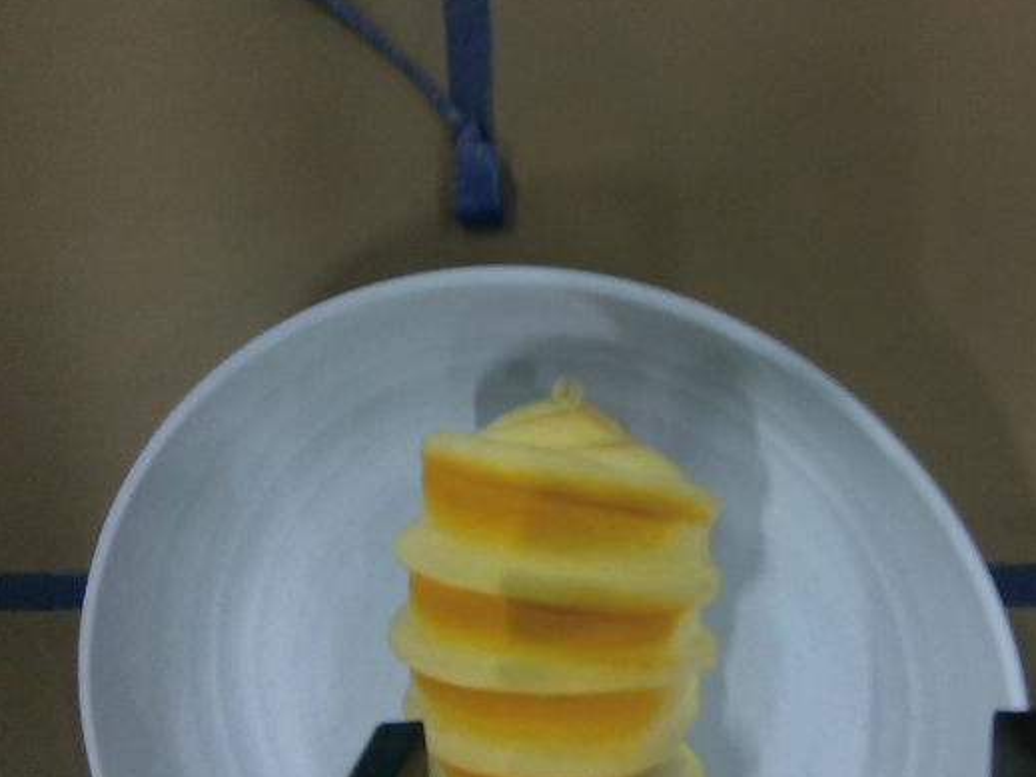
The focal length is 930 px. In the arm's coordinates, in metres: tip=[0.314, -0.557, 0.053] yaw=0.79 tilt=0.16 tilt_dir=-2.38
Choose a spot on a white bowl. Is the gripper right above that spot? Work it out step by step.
White bowl: at (242, 676)
Where the gripper would land: (723, 632)
Gap right in the picture ≈ -0.118 m
Gap up in the picture ≈ -0.014 m
Picture right, in the arm's axes = (cos(yaw), sin(yaw)) = (cos(0.79), sin(0.79)) = (0.704, 0.710)
Picture up, in the arm's axes = (-sin(yaw), cos(yaw)) = (-0.710, 0.704)
Move = gap right · picture right + gap up · picture up = -0.118 · (0.704, 0.710) + (-0.014) · (-0.710, 0.704) = (-0.073, -0.094) m
Target = tip + move = (0.314, -0.557) + (-0.073, -0.094) = (0.241, -0.651) m
Length of the move = √((-0.073)² + (-0.094)²) = 0.119 m
Lined up (within 0.02 m)? 0.119 ≥ 0.02, so no
